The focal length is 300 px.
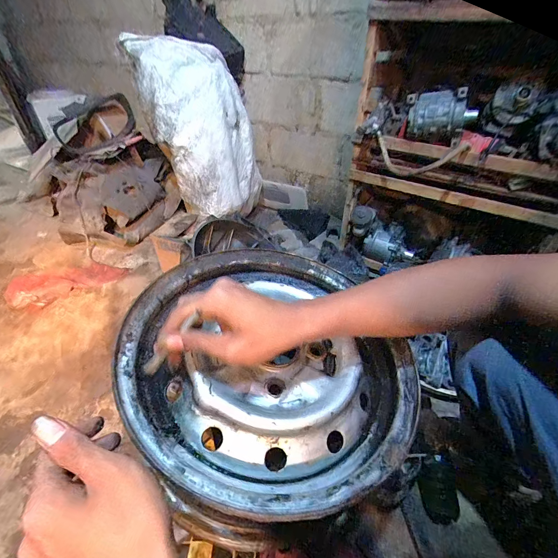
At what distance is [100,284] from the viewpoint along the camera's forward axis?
3.859ft

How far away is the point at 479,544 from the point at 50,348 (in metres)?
1.219

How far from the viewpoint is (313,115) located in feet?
4.132

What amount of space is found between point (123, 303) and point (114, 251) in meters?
0.352

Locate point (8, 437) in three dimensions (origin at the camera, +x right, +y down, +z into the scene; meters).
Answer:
(-0.682, 0.400, 0.762)

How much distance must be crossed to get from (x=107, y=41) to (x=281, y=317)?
79.87 inches

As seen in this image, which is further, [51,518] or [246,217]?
[246,217]

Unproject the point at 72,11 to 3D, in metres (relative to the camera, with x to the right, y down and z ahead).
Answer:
(-1.070, -1.386, 1.565)

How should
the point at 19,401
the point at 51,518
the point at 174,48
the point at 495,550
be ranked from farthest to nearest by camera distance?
the point at 174,48 > the point at 19,401 > the point at 495,550 > the point at 51,518

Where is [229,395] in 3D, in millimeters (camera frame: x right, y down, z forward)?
(-53, 124, 321)

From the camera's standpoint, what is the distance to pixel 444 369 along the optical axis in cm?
79.5

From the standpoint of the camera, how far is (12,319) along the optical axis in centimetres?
104.2

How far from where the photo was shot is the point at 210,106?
106.1 centimetres

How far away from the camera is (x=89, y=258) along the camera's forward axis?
1.275m

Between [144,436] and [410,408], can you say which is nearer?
[144,436]

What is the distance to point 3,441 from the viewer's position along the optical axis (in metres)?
0.754

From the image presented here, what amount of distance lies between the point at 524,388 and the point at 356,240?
776mm

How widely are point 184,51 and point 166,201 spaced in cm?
61.3

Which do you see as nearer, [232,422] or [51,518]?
[51,518]

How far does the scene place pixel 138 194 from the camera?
1355 millimetres

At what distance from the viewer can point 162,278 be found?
418mm

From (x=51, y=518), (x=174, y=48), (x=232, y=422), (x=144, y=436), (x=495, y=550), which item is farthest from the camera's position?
(x=174, y=48)

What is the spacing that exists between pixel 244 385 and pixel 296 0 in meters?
1.183
